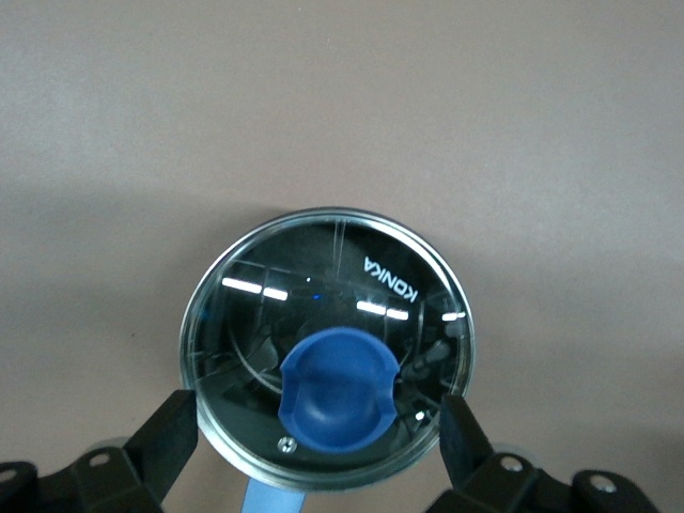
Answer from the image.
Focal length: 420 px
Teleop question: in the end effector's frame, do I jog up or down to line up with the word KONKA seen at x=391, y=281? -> up
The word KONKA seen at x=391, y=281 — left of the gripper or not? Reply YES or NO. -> NO
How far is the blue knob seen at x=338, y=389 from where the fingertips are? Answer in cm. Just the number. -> 2.2
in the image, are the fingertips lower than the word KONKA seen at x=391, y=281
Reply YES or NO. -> YES
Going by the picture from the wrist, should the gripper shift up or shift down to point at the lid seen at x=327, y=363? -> up
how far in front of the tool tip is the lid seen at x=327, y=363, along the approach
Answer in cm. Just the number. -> 2.0
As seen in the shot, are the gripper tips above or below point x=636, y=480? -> above
